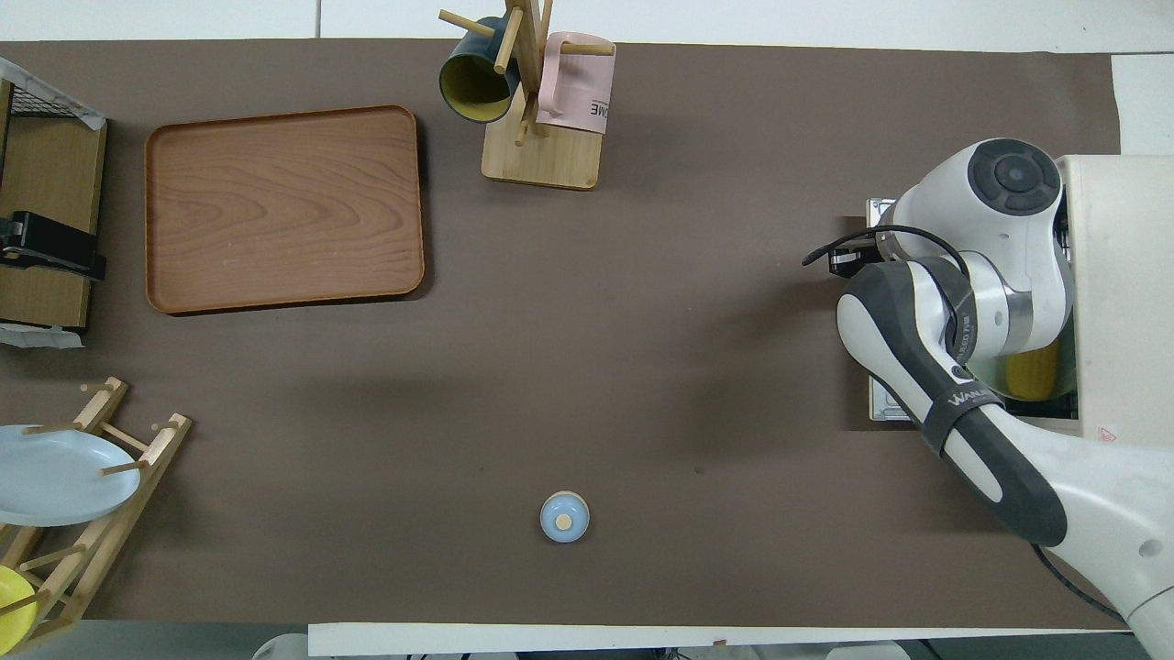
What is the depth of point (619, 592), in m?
0.817
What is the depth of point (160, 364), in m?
0.843
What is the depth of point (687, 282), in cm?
85.6
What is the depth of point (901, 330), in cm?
49.4
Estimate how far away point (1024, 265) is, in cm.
49.2
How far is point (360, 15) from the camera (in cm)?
88.8
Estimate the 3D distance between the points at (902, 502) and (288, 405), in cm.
82.9
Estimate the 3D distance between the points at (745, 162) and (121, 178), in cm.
87.1
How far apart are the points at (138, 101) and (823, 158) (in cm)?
96.1
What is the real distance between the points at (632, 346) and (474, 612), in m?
0.404
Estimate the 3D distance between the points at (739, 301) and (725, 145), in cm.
22.1
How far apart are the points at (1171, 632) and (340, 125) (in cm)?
96.1
